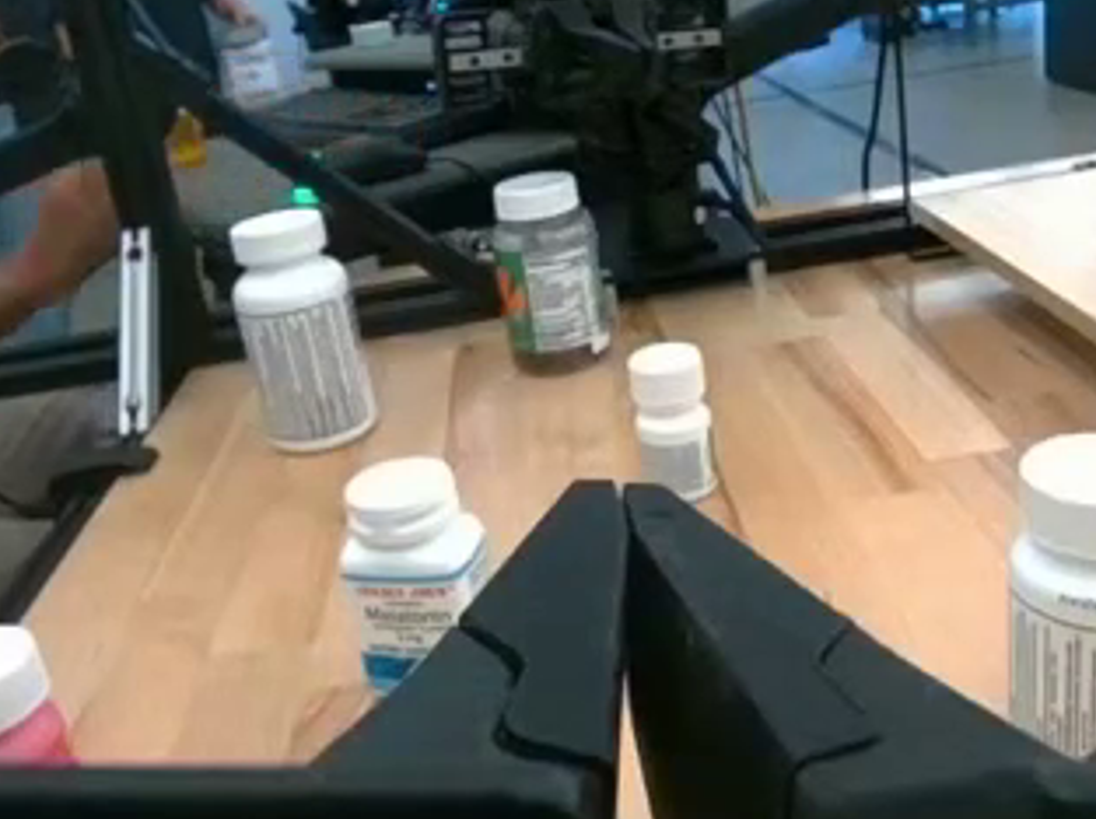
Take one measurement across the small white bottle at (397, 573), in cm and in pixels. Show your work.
True size ~ 5.0 cm
Opposite edges: (344, 587), (483, 551)
Apparent size = sqrt((483 - 344)**2 + (587 - 551)**2) = 144 px
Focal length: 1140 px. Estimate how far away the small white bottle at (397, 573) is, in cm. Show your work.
Depth = focal length * true size / apparent size = 1140 * 5.0 / 144 = 39.6 cm
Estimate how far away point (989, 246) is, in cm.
66.0
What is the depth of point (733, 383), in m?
0.65
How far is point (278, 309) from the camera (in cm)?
62.0
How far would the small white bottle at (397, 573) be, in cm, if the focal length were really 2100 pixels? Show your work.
Depth = focal length * true size / apparent size = 2100 * 5.0 / 144 = 72.9 cm
